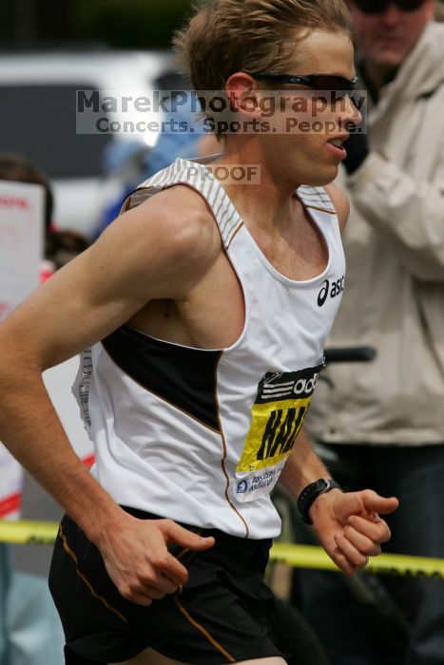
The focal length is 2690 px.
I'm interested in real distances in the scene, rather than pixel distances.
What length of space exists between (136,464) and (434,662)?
298 cm

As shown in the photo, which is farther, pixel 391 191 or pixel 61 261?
pixel 61 261

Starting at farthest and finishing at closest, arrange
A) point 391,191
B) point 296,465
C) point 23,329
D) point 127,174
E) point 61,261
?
point 127,174
point 61,261
point 391,191
point 296,465
point 23,329

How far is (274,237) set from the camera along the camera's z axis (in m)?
5.67

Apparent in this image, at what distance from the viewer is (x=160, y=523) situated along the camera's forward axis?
5.10m

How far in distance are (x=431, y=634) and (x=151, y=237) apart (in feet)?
11.4

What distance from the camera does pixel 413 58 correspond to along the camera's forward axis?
8734 mm

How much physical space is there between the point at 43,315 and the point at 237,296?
1.43ft

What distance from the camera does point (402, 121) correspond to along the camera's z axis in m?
8.70

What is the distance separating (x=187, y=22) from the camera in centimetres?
605

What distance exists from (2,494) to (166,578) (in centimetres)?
385

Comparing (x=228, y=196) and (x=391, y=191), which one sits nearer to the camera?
(x=228, y=196)

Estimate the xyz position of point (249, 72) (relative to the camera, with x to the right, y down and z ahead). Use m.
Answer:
(0.06, -0.54, 5.63)

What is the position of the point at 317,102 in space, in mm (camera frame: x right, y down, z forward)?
(195, -473, 5520)

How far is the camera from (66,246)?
429 inches

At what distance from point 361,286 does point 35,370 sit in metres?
3.77

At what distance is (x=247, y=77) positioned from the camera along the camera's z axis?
564 cm

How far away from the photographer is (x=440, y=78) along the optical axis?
28.5 feet

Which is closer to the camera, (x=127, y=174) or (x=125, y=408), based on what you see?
(x=125, y=408)

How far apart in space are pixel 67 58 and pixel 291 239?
16050 millimetres

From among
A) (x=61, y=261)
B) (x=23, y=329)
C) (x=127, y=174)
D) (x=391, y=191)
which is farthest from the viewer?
(x=127, y=174)

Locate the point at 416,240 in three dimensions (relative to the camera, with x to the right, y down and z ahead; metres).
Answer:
(0.61, -0.29, 8.37)

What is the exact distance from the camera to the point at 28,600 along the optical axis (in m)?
8.40
